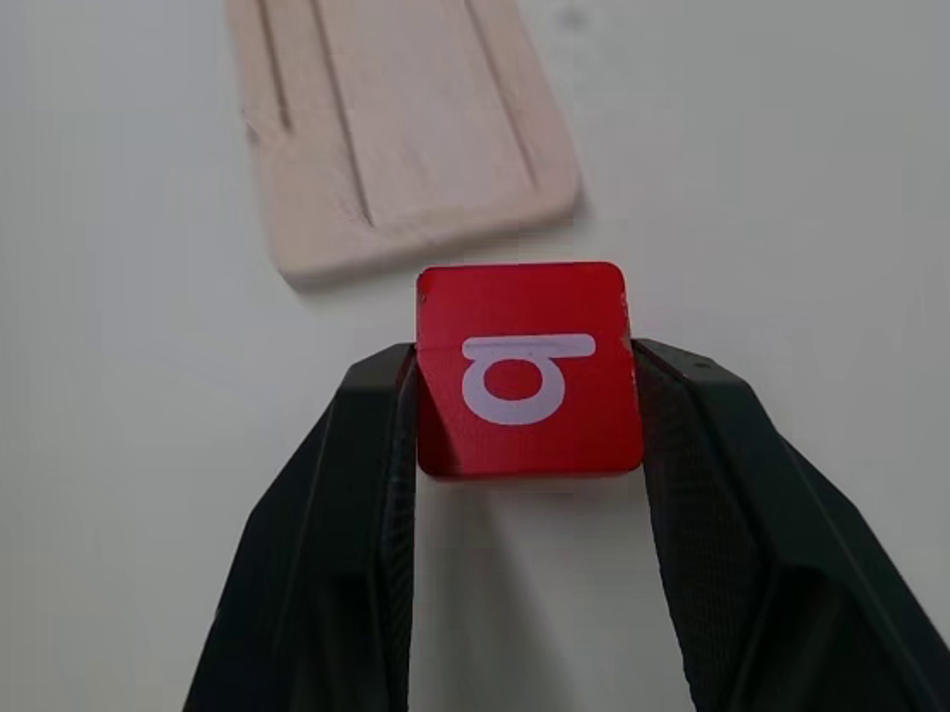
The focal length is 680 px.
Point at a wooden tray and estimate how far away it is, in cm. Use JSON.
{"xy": [408, 134], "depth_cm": 12.4}
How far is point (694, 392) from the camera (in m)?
0.077
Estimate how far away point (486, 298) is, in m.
0.097
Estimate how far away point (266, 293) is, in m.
0.117
